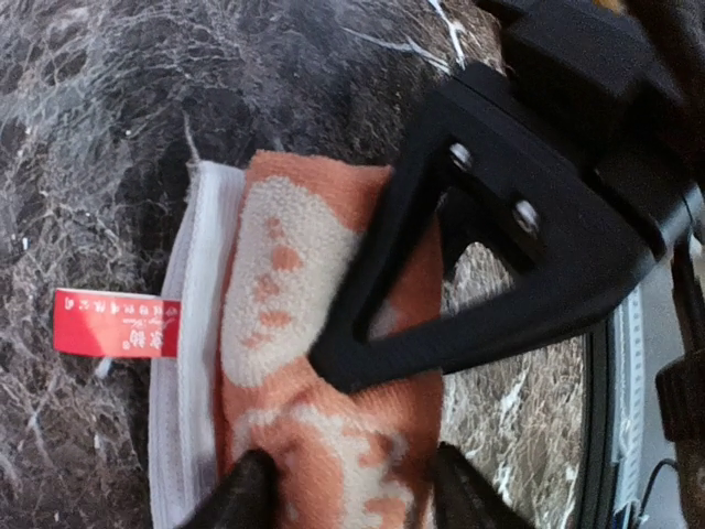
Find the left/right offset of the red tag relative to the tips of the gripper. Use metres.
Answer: Roughly 0.064 metres to the left for the red tag.
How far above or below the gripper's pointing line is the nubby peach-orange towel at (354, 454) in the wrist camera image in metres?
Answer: Looks like 0.018 metres up.
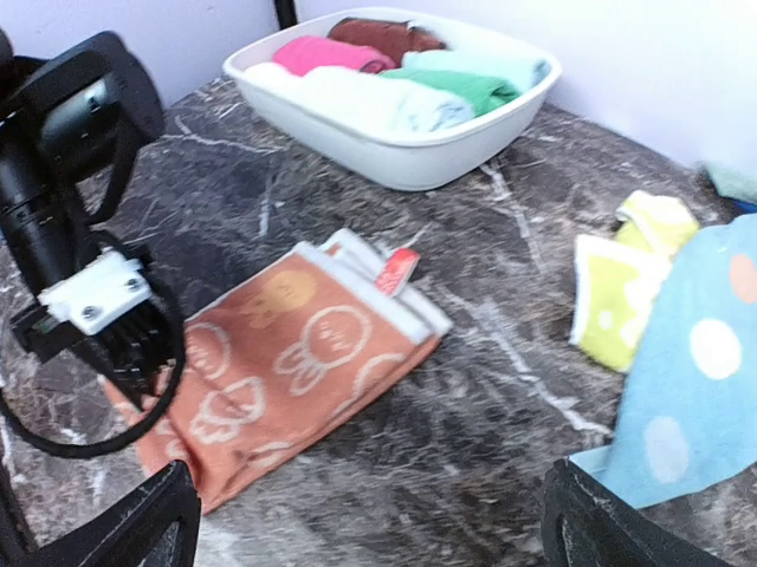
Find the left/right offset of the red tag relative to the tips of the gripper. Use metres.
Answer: Roughly 0.018 metres to the right for the red tag.
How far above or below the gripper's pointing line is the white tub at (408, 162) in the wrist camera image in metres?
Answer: Looks like 0.040 metres up.
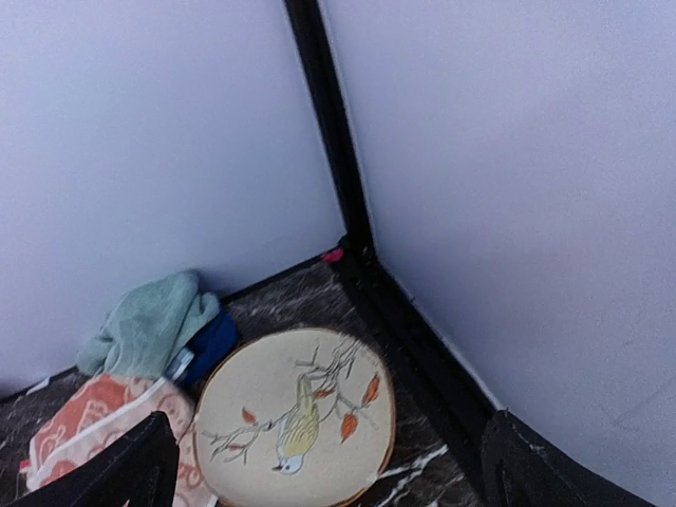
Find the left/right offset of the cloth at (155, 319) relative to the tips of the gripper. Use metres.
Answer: Roughly 0.189 metres to the left for the cloth at (155, 319).
